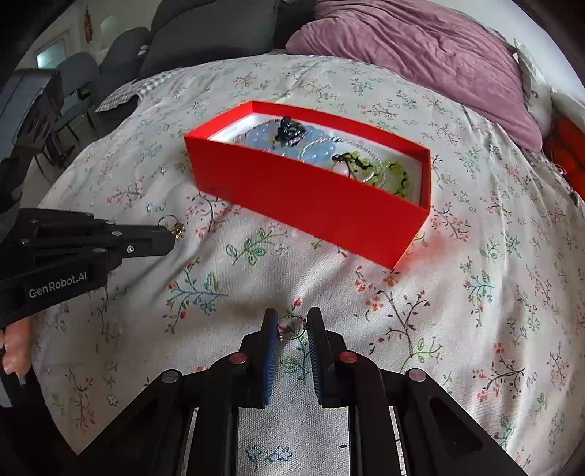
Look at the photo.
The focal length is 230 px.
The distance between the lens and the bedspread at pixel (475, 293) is 13.1cm.
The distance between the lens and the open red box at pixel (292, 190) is 13.7cm.
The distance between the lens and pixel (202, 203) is 17.7cm.
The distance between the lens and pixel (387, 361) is 11.3cm.
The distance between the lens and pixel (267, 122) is 17.8cm.
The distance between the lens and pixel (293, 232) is 16.1cm.
